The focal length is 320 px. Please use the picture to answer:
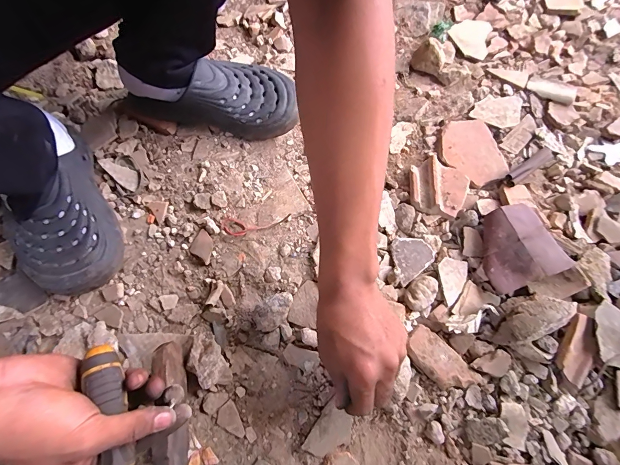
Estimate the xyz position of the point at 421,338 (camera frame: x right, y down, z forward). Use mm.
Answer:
(136, 128, 394)

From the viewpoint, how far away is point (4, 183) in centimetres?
29.4

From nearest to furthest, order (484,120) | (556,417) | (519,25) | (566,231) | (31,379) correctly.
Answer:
(31,379)
(556,417)
(566,231)
(484,120)
(519,25)

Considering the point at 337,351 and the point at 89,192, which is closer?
the point at 337,351

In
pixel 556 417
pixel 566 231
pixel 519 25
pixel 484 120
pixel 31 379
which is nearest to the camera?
pixel 31 379

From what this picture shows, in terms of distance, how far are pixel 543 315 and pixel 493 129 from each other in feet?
0.995

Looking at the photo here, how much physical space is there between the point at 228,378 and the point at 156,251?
19.3cm

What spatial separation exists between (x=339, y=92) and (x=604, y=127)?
0.523 meters

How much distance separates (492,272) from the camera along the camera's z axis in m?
0.408

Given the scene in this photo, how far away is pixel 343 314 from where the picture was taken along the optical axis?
301 millimetres

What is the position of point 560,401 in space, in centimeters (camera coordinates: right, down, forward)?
(28.8, 19.5, 37.4)

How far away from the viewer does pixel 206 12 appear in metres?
0.361

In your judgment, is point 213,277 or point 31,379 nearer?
point 31,379

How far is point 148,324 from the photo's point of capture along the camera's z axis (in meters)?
0.407

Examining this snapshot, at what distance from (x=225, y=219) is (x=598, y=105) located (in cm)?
62.6

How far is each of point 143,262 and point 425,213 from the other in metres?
0.394

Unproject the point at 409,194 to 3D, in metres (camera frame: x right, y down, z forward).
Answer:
(0.143, -0.054, 0.465)

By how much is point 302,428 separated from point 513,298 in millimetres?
310

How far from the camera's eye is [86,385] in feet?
0.836

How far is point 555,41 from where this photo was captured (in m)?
0.594

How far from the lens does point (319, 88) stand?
0.243 meters

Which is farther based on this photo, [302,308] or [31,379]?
[302,308]

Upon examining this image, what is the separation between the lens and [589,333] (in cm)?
38.3
